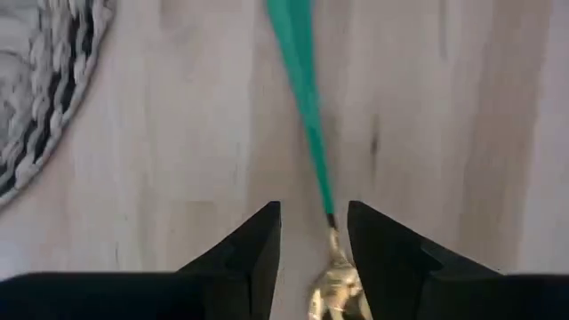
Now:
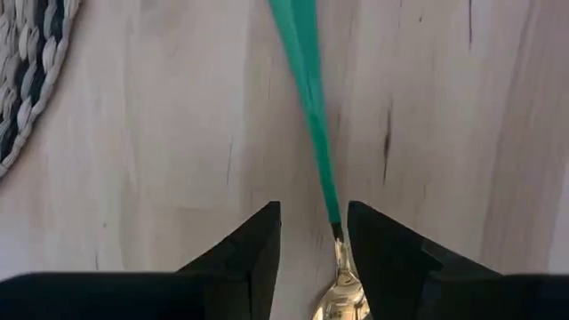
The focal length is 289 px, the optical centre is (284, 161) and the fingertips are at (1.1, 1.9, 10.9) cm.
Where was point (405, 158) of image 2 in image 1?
[391, 158]
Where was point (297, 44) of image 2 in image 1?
[295, 60]
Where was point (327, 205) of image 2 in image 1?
[323, 198]
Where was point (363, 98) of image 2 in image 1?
[352, 106]
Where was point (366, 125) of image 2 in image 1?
[355, 129]
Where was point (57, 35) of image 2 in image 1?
[87, 51]
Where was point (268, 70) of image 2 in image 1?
[269, 84]
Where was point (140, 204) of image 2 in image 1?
[157, 199]
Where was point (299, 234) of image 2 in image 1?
[297, 225]
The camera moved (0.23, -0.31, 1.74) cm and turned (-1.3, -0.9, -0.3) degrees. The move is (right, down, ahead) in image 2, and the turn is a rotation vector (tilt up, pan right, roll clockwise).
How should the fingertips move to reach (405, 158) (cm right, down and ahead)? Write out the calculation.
Same point in image 1: (391, 158)
Lens distortion: small
With the camera's turn undone = (391, 158) rotated by (1.3, 0.9, 0.3) degrees = (396, 152)
Disparity in x = 396 - 405 = -9 px, too small to triangulate
Estimated depth ≈ 11.9 cm
Right of the camera = (x - centre x) · depth / focal length = (405 - 284) · 11.9 / 289 = 5.0 cm
Down from the camera = (y - centre y) · depth / focal length = (158 - 161) · 11.9 / 289 = -0.1 cm
Offset = (right, down, depth) - fingertips = (5.0, -0.1, 11.9) - (1.1, 1.9, 10.9) = (3.9, -2.0, 1.0) cm
Would the fingertips close on that exact spot? no
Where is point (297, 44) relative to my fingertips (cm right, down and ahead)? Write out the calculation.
Same point in image 1: (295, 60)
Lens distortion: small
With the camera's turn undone = (295, 60) rotated by (1.3, 0.9, 0.3) degrees = (300, 53)
Disparity in y = 53 - 44 = 9 px, too small to triangulate
Estimated depth ≈ 11.4 cm
Right of the camera = (x - centre x) · depth / focal length = (297 - 284) · 11.4 / 289 = 0.5 cm
Down from the camera = (y - centre y) · depth / focal length = (44 - 161) · 11.4 / 289 = -4.6 cm
Offset = (right, down, depth) - fingertips = (0.5, -4.6, 11.4) - (1.1, 1.9, 10.9) = (-0.6, -6.5, 0.5) cm
Would the fingertips close on that exact spot? no
